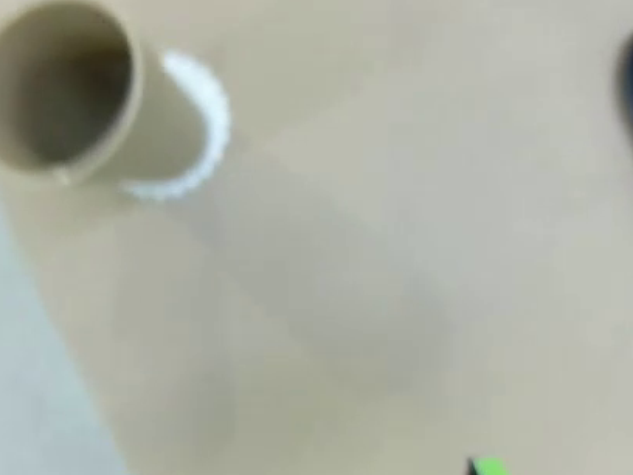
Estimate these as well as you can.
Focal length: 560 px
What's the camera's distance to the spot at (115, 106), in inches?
13.8 inches.

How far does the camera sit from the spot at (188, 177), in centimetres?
Approximately 36.6 centimetres.

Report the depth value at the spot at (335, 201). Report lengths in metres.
Depth: 0.365 metres.

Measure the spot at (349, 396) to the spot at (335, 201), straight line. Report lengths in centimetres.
Estimated: 12.9 centimetres.

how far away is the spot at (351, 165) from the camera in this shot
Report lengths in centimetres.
About 36.4 centimetres.

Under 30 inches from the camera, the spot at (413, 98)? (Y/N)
Y

